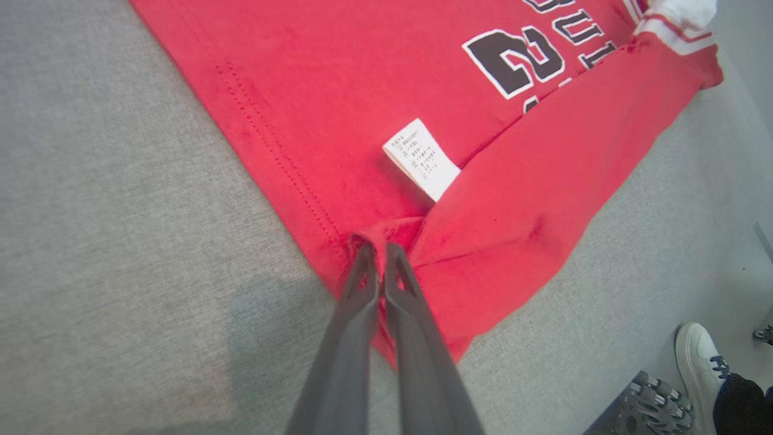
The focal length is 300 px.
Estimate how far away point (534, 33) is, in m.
0.206
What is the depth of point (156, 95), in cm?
11.6
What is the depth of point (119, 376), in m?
0.092
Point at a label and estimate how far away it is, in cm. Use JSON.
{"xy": [421, 158], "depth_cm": 13.1}
